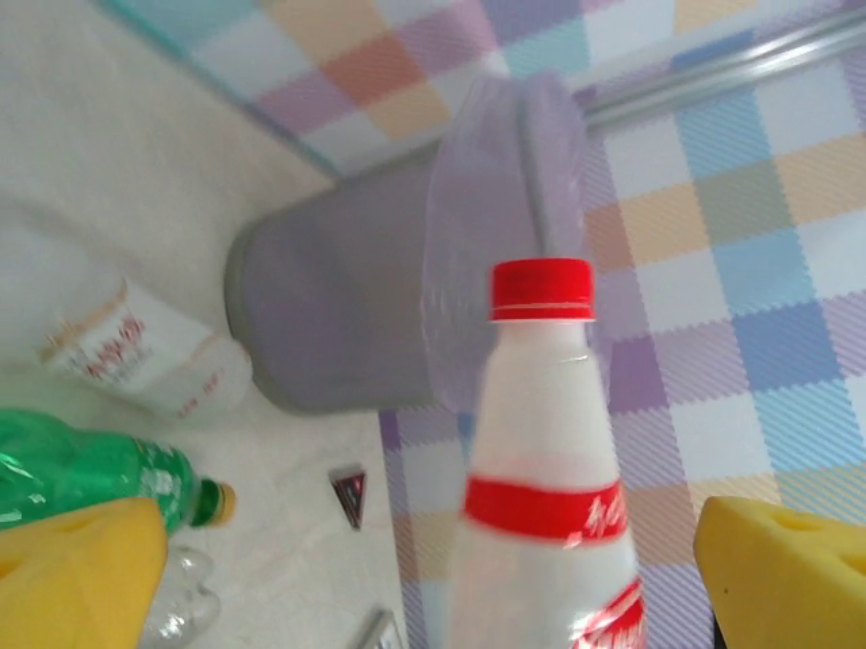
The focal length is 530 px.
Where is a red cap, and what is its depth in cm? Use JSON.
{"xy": [541, 288], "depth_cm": 14.7}
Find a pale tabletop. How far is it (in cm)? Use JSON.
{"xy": [108, 176], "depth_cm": 37.6}
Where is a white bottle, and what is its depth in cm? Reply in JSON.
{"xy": [541, 460], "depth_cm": 13.8}
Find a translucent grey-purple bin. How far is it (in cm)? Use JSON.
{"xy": [338, 325], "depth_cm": 41.4}
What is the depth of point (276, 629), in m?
0.428
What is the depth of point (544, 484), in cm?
13.6
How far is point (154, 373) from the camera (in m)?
0.309
